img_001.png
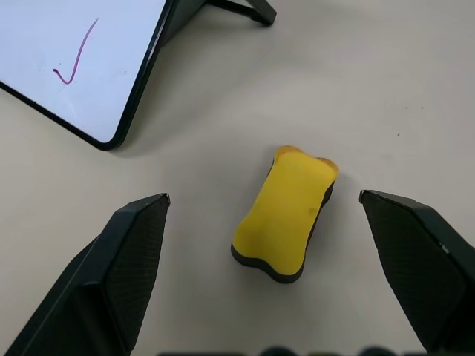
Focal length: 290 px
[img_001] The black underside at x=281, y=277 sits 5.2 inches from the camera.
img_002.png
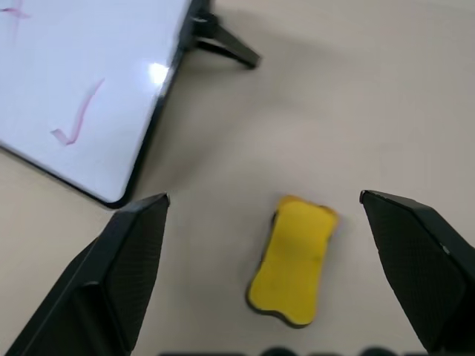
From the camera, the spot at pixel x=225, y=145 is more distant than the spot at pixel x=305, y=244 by 2.0 inches.
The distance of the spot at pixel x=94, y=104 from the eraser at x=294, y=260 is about 6.1 inches.
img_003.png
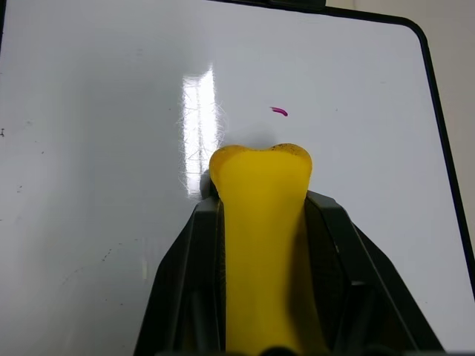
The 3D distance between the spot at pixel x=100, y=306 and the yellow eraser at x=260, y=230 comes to 2.2 inches.
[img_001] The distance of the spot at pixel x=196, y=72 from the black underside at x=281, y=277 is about 6.1 inches.
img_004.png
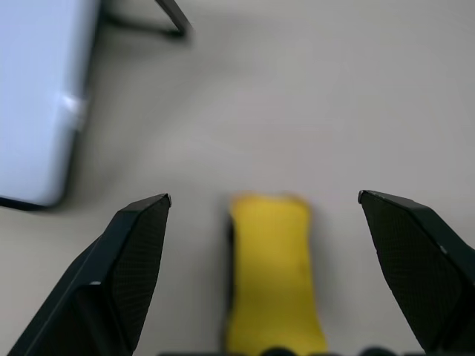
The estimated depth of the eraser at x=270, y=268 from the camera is 5.2 inches.
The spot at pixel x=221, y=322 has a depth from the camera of 4.8 inches.
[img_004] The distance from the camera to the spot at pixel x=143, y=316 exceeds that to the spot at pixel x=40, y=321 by 0.8 inches.
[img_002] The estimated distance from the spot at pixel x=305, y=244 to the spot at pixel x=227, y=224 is 2.0 inches.
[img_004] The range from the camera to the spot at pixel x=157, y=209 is 3.5 inches.
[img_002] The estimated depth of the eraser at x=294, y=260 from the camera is 6.2 inches.
